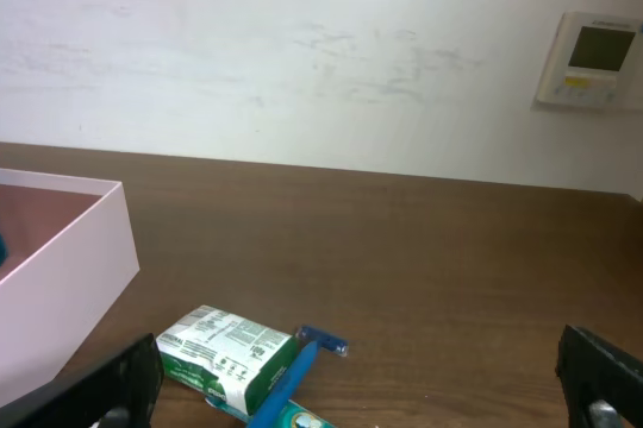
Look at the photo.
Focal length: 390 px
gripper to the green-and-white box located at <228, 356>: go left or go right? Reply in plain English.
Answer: Relative to the end effector, the green-and-white box located at <228, 356> falls on the left.
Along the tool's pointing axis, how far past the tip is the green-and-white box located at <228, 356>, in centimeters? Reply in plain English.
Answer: Projected onto the approach axis, the distance from the fingertips to the green-and-white box located at <228, 356> comes to 11.4 cm.
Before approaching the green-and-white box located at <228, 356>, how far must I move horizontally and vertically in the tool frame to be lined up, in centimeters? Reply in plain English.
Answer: In the tool frame, pointing the fingers straight at the green-and-white box located at <228, 356> calls for a shift of 7.6 cm left and 11.6 cm down.
